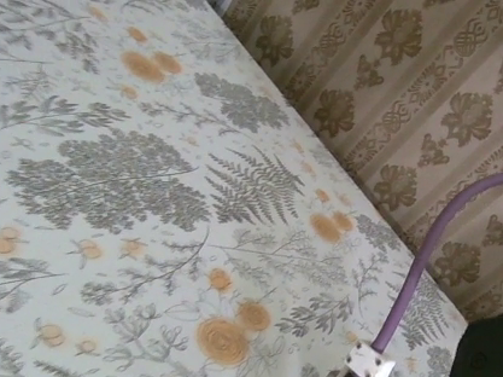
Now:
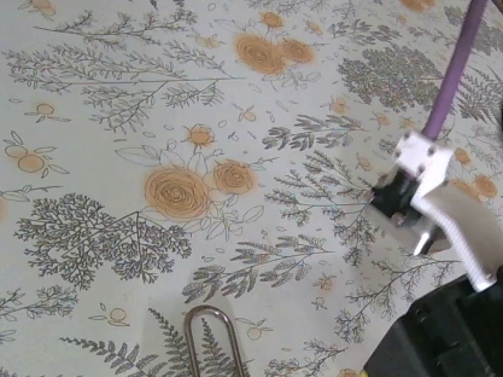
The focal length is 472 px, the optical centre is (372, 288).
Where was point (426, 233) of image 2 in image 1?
moved
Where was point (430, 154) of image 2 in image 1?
moved
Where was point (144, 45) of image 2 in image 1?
out of view
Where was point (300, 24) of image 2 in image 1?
out of view
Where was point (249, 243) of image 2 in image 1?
out of view
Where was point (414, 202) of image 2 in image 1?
moved
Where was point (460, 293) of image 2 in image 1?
moved
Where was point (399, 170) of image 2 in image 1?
moved
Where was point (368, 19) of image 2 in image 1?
[72, 96]
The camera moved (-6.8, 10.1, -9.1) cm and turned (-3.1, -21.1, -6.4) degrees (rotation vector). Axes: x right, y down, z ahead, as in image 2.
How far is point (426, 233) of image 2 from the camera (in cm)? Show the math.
Match in image 1: it moved, so can't triangulate
Depth ~ 21.7 cm
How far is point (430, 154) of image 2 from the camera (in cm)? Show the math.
Match in image 1: it moved, so can't triangulate
Depth ~ 19.9 cm
